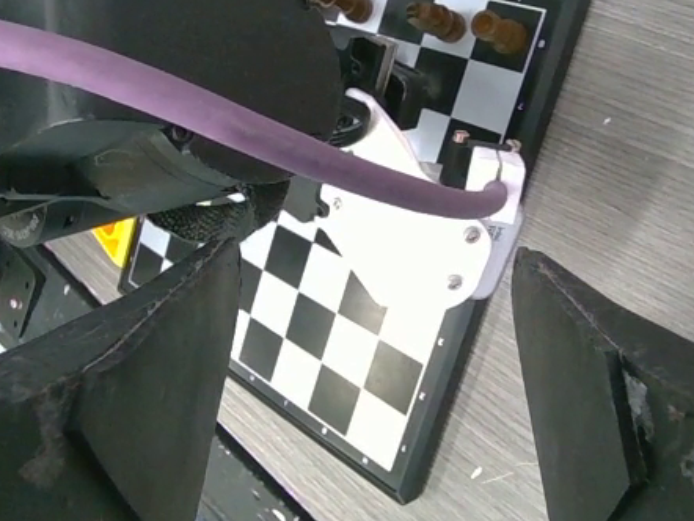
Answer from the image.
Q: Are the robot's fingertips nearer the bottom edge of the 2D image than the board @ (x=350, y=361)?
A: no
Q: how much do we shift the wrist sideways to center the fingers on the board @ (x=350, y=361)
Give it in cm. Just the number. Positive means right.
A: -1.7
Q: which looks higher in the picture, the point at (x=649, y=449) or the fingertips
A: the fingertips
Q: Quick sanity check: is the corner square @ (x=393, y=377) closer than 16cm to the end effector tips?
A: no
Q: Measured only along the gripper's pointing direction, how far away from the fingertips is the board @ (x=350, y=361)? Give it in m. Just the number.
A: 0.086
